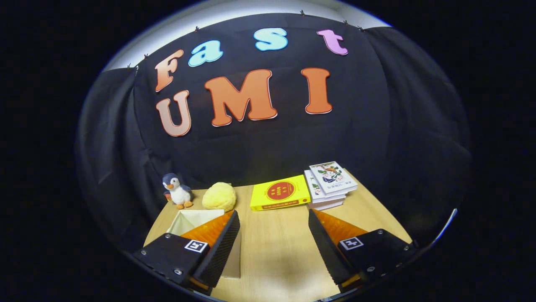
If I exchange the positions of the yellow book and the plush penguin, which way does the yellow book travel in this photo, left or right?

left

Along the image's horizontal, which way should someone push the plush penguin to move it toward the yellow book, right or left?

right

